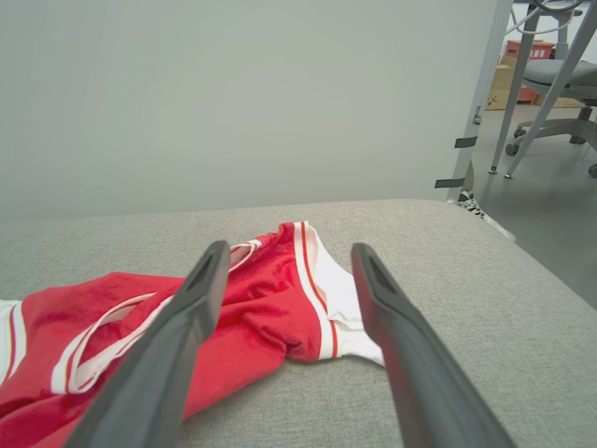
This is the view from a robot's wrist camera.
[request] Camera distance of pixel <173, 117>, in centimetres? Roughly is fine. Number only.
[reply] 58
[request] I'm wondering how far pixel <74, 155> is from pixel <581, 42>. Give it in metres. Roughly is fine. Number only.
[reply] 1.48
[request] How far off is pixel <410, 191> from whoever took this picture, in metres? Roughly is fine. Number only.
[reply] 0.71
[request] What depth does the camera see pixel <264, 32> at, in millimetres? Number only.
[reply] 521
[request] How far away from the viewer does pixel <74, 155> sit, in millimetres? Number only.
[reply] 602
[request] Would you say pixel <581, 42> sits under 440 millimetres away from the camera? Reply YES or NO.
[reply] NO
